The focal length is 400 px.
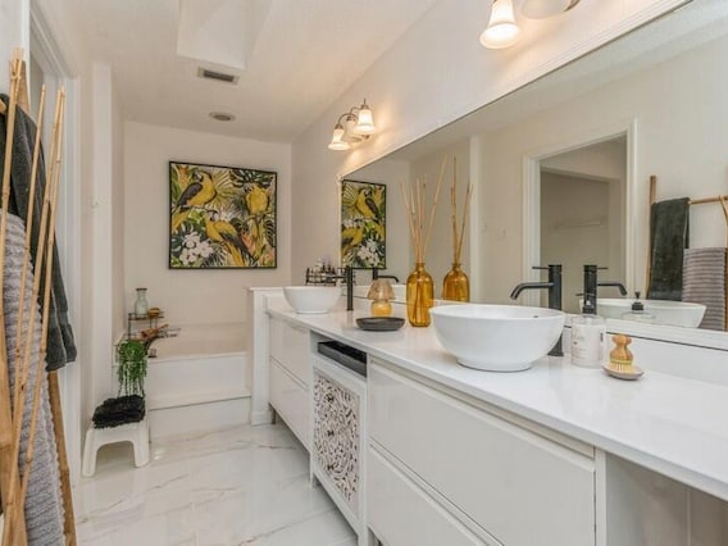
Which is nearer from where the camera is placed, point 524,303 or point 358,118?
point 524,303

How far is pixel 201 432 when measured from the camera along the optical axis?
8.54 ft

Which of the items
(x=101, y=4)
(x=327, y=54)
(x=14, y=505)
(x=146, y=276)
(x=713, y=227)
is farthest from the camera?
(x=146, y=276)

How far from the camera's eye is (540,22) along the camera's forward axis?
1.34 meters

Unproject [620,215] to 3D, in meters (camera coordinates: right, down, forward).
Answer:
(0.76, -0.17, 1.15)

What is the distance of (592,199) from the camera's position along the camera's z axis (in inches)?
49.1

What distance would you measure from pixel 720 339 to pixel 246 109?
328cm

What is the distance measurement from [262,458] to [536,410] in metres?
1.91

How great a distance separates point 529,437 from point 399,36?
2137 millimetres

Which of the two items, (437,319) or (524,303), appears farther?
(524,303)

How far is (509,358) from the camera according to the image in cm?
98

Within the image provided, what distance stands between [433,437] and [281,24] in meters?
2.14

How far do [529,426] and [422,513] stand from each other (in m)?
0.49

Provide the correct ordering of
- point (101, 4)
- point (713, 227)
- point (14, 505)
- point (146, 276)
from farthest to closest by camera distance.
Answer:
point (146, 276)
point (101, 4)
point (713, 227)
point (14, 505)

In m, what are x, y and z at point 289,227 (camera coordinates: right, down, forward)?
(-0.78, -0.48, 4.17)

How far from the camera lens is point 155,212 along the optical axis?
11.9ft

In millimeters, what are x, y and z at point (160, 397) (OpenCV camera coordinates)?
(-1322, 816, 2619)

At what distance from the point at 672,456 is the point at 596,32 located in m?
1.18

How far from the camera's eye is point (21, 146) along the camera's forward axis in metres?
1.01

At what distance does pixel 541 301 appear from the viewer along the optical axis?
143cm

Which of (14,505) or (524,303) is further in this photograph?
(524,303)

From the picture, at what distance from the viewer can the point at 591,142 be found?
49.0 inches

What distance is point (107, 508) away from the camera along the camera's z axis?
70.6 inches
